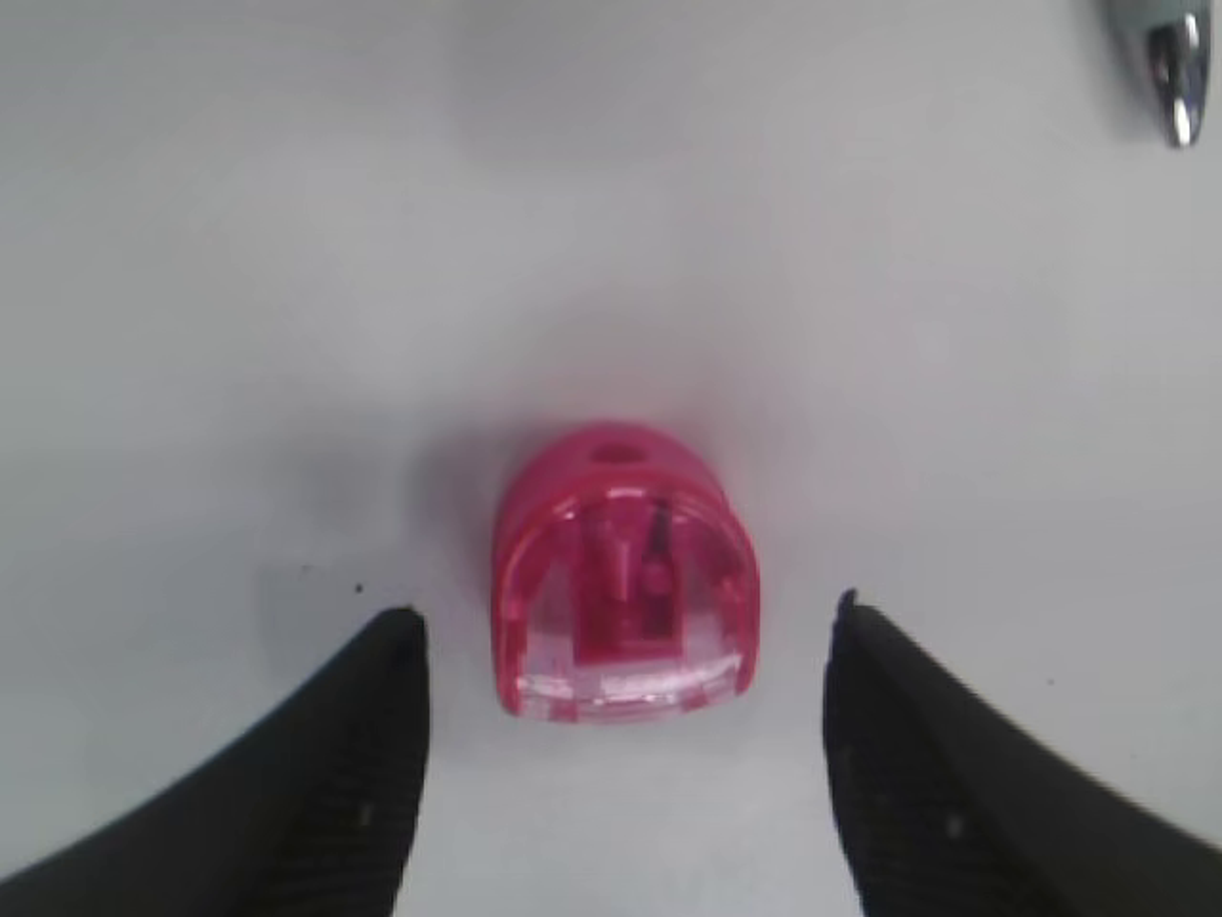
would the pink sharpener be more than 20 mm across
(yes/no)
yes
